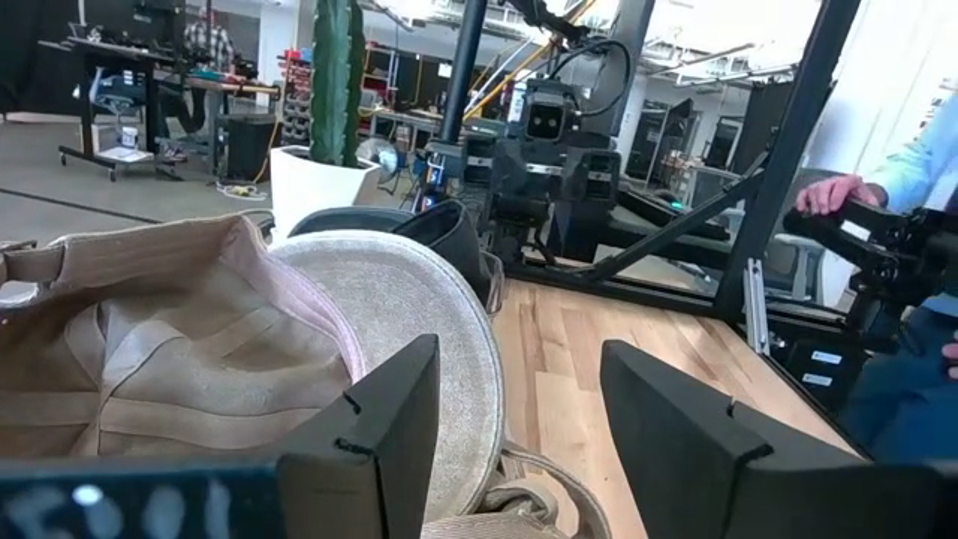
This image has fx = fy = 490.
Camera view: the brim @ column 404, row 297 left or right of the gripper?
Left
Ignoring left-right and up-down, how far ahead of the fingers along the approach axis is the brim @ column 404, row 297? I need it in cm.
Roughly 9.7 cm
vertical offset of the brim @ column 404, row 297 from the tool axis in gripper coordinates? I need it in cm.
2.6 cm down
